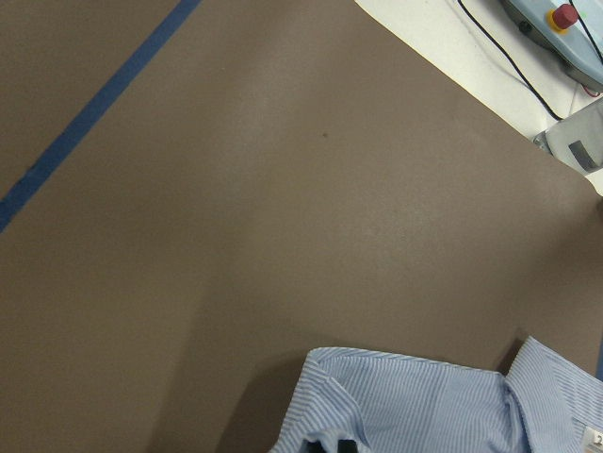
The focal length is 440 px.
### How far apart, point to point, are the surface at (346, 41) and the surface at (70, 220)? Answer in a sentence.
Taking depth into account, the surface at (346, 41) and the surface at (70, 220) are 22.6 centimeters apart.

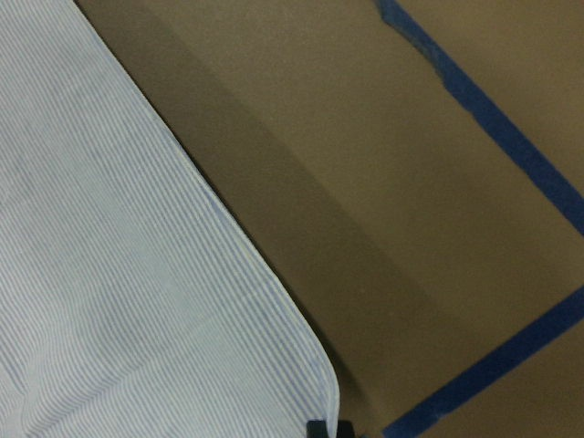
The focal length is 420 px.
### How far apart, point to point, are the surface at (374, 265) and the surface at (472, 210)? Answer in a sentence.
Taking depth into account, the surface at (374, 265) and the surface at (472, 210) are 4.5 centimeters apart.

